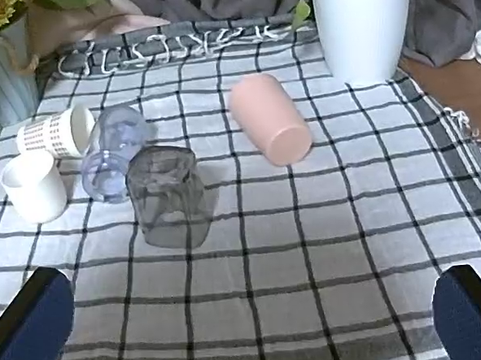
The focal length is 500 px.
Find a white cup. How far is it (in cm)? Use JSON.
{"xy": [35, 191], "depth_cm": 50.8}
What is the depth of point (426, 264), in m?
0.436
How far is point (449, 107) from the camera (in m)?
0.648
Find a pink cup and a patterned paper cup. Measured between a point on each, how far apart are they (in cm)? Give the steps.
Pink cup: pixel (270, 119), depth ≈ 56.5 cm
Patterned paper cup: pixel (54, 133), depth ≈ 59.9 cm
Offset in the image plane ≈ 26.9 cm
Depth offset = 59.9 - 56.5 = 3.4 cm
Straight-line distance = sqrt(offset in the image plane^2 + depth offset^2) = sqrt(26.9^2 + 3.4^2) = 27.1 cm
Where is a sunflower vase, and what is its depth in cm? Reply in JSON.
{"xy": [5, 79], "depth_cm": 68.3}
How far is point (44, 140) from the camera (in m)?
0.604
